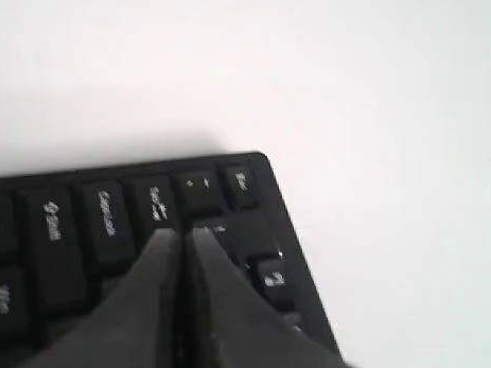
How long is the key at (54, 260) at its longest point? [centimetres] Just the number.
4.0

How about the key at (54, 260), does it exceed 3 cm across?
No

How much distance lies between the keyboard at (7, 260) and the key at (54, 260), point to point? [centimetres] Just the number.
1.4

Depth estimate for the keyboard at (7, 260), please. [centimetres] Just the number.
16.5

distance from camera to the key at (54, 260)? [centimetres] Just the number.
16.8

